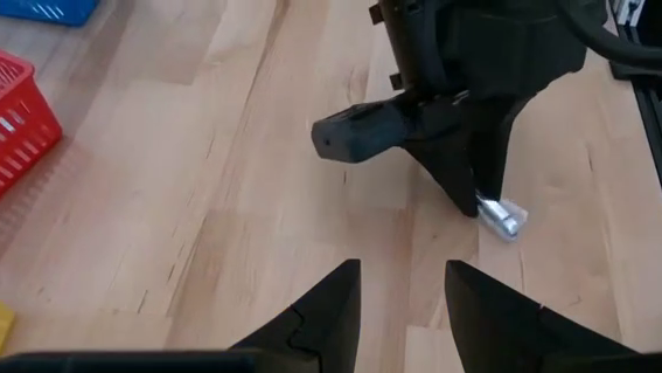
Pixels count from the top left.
The gripper needs to line up with the red basket near column 26, row 126; what side-to-side move does that take?
A. 23.0 centimetres left B. 23.0 centimetres right

A

In the direction the gripper is pointing, how far off is the red basket near column 26, row 126?
A. 9.3 centimetres B. 14.5 centimetres

B

My hand camera: how far up or down to the red basket near column 26, row 126 from my aim?
A. 2.7 centimetres down B. 2.7 centimetres up

B

